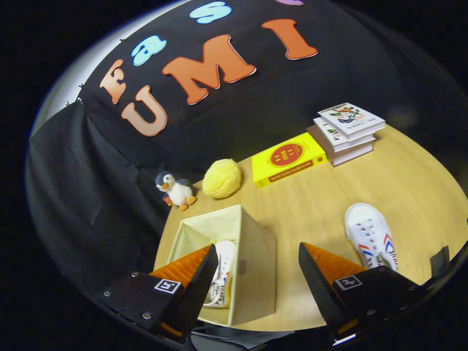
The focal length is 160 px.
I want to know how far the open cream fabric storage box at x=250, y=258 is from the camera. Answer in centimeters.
The camera is 24.4 cm from the open cream fabric storage box at x=250, y=258.
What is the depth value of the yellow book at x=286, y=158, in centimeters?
Depth: 55.5 cm.
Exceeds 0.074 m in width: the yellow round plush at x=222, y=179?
yes
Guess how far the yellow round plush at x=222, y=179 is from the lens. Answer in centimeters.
The depth is 56.8 cm.
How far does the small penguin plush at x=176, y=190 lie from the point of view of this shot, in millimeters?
It's roughly 680 mm from the lens.
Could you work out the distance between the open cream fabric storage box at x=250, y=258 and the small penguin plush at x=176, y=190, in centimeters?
About 57.7 cm apart.
